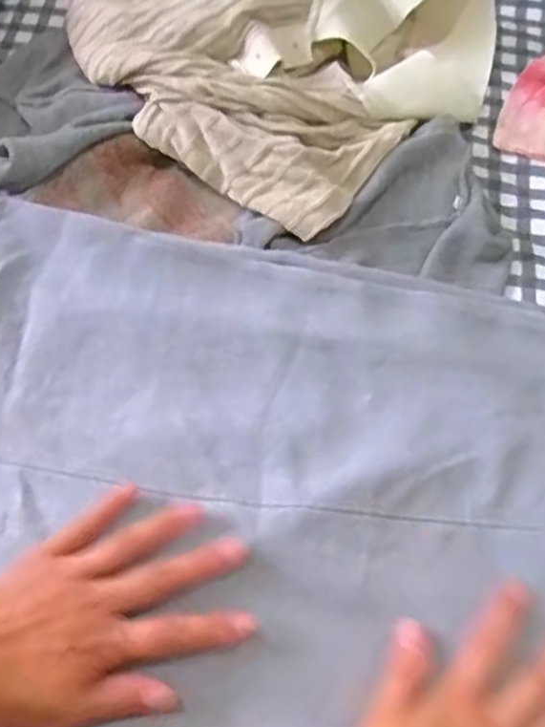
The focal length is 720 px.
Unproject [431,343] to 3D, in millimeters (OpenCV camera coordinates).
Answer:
(105, -13, 476)

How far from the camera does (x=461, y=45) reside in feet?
2.083

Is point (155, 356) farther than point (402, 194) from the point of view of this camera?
No

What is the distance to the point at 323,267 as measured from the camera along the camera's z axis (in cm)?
50.4

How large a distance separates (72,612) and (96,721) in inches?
2.29

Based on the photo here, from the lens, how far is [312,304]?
48.3cm

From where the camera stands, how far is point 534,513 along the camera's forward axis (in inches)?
17.46

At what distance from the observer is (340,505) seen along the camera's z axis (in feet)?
1.412

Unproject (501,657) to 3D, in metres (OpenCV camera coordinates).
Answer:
(0.129, 0.166, 0.408)

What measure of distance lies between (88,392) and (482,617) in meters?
0.277

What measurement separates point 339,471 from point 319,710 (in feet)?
0.443

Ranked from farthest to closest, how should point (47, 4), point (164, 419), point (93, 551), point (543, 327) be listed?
point (47, 4), point (543, 327), point (164, 419), point (93, 551)

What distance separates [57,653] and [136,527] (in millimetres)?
77

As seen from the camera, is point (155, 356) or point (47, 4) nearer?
point (155, 356)

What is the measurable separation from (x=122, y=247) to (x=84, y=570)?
0.222 meters

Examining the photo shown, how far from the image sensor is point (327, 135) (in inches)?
21.51

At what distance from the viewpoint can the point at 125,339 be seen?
1.554 ft

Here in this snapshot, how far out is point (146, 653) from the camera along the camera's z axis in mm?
379

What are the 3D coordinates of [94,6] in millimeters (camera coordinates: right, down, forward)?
(-143, -285, 570)

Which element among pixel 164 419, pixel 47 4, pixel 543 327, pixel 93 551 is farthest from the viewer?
pixel 47 4

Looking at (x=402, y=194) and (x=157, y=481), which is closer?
(x=157, y=481)

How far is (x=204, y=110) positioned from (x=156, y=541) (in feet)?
1.016

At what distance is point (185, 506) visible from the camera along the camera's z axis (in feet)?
1.363
